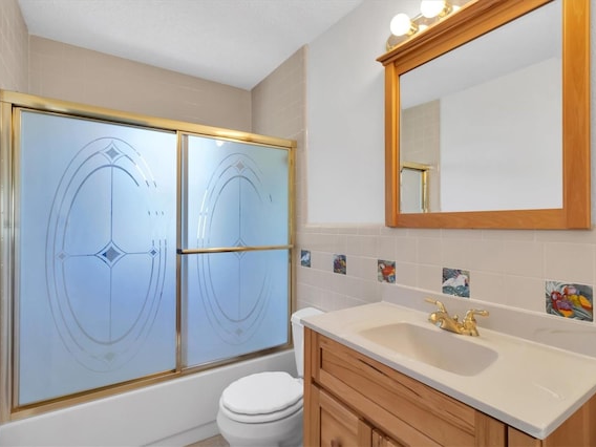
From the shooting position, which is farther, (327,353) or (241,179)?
(241,179)

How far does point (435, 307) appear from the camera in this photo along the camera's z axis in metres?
1.31

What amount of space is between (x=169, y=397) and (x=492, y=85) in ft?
6.95

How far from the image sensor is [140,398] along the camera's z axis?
1.67 metres

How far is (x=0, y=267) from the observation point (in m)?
1.35

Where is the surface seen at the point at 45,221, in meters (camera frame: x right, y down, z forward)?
(-1.18, -0.01, 1.47)

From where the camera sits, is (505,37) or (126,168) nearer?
(505,37)

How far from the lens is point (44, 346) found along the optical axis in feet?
4.82

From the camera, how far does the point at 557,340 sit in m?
0.95

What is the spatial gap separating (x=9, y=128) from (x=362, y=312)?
1.73 m

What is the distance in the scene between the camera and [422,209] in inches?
53.3

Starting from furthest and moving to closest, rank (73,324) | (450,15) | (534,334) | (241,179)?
1. (241,179)
2. (73,324)
3. (450,15)
4. (534,334)

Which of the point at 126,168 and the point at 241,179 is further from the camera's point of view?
the point at 241,179

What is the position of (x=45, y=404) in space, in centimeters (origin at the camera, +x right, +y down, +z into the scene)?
(-118, 84, 147)

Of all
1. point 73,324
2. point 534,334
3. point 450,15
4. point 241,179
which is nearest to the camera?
point 534,334

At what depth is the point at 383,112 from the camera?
154cm

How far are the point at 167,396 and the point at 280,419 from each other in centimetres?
75

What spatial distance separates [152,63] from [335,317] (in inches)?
88.8

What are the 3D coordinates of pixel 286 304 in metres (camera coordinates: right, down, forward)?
(-0.08, 0.58, 2.23)

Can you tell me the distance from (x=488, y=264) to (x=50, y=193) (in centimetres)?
190

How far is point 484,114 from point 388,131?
1.34ft

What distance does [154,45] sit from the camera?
6.88ft

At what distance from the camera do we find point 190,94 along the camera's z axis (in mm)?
2519
